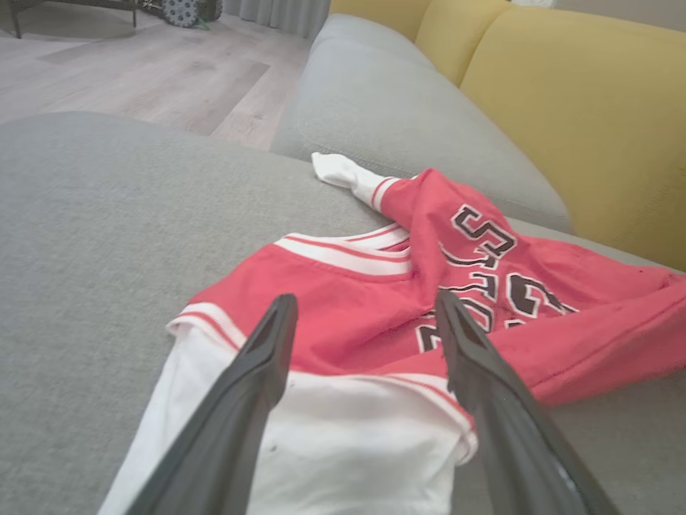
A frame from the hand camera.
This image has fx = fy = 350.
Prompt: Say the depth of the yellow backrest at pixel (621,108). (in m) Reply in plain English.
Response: The range from the camera to the yellow backrest at pixel (621,108) is 0.626 metres.

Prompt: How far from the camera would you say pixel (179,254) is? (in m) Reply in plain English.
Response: Pixel (179,254) appears at a camera distance of 0.221 metres.

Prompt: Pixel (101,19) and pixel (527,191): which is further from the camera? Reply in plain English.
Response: Comparing how far pixel (101,19) and pixel (527,191) are from the camera, the farther is pixel (101,19).

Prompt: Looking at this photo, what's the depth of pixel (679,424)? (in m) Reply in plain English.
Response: From the viewpoint of this photo, pixel (679,424) is 0.209 metres away.

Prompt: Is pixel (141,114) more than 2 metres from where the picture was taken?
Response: No

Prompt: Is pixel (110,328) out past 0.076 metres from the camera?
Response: Yes

